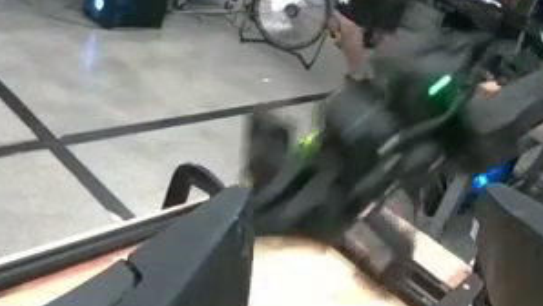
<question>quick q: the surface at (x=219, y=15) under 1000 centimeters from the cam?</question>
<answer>Yes.</answer>
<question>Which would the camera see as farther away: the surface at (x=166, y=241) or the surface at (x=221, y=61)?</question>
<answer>surface at (x=221, y=61)</answer>
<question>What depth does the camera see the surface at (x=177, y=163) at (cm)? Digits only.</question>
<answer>293</answer>
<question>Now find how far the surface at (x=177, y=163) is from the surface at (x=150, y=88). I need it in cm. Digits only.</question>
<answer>83</answer>
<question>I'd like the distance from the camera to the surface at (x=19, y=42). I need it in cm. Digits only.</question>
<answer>357</answer>
